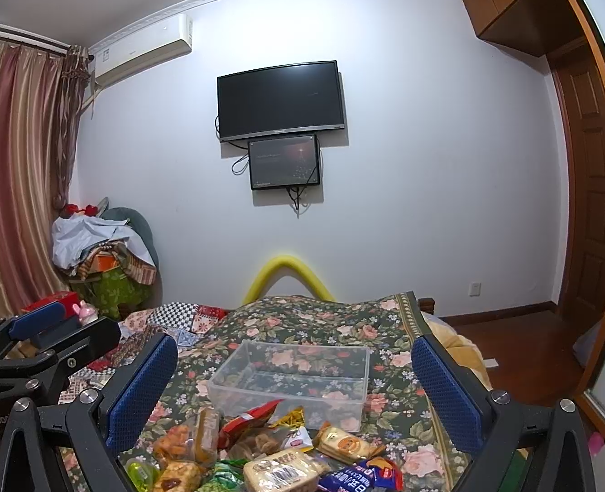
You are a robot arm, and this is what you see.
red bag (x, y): (247, 422)
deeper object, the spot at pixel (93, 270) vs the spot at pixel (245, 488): spot at pixel (93, 270)
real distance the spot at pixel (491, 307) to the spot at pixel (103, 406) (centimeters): 215
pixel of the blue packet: (356, 478)
